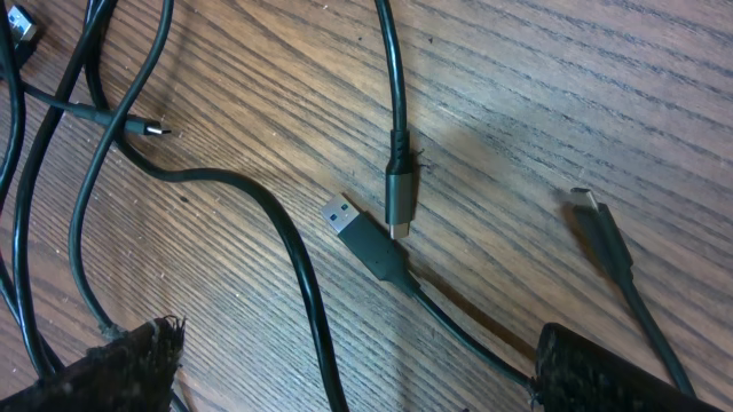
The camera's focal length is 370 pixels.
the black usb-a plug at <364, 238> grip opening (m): 0.015
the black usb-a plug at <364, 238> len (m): 0.050
